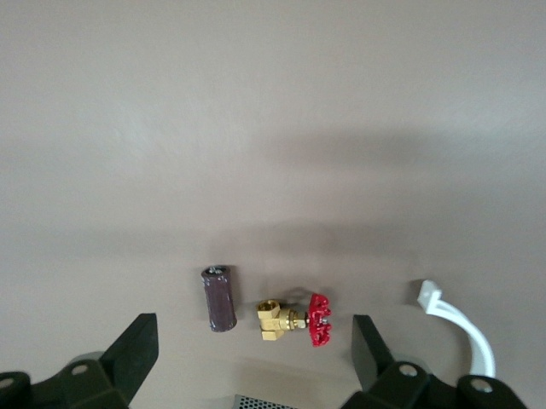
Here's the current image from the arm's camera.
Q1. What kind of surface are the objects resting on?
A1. A plain, smooth, light greyish-beige surface

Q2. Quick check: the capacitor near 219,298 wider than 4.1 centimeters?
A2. No.

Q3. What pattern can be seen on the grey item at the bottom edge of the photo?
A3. It has a pattern of small dark dots or holes.

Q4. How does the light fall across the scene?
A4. The lighting is soft and a bit dim, with blurry shadows spread across the surface.

